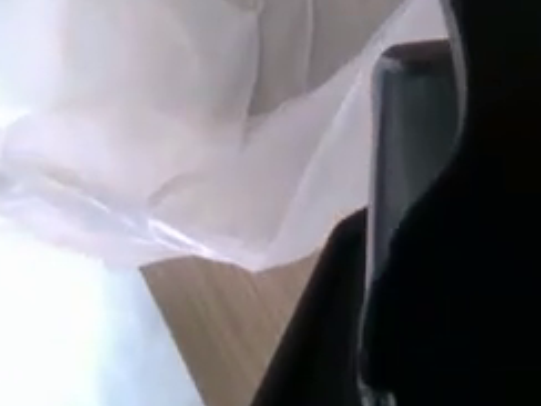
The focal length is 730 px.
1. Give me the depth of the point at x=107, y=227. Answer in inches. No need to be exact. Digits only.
10
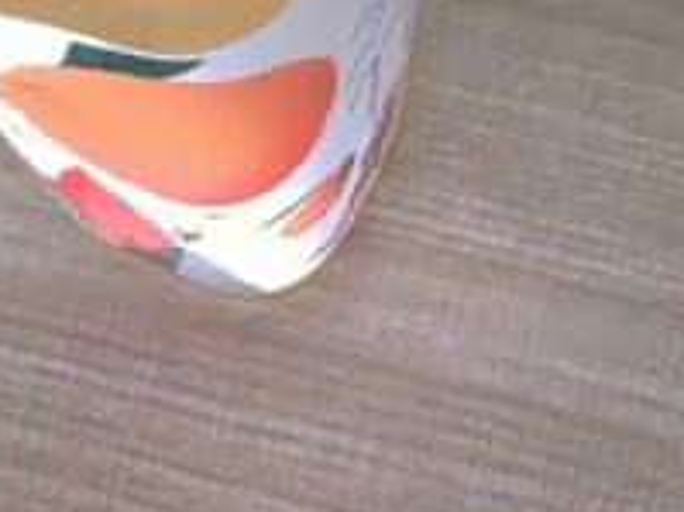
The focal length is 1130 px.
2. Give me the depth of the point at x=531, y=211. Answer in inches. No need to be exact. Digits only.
8
